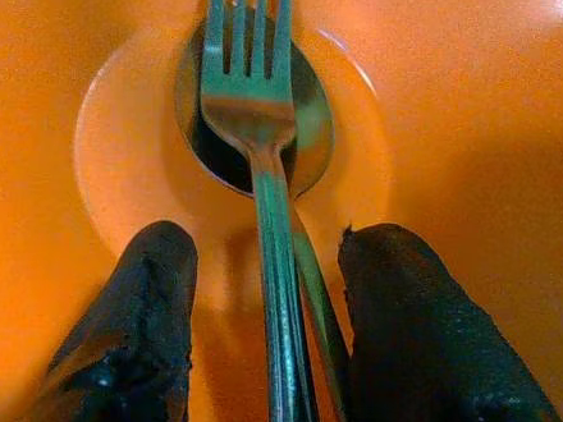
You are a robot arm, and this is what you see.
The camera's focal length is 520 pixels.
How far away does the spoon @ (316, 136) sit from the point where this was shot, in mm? about 146 millimetres
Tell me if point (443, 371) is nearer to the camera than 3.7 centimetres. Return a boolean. false
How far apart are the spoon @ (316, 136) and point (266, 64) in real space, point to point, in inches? about 1.0 inches
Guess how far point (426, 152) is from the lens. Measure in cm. about 15.3 centimetres
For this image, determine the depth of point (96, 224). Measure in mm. about 123 millimetres
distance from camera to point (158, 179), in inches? about 5.1 inches
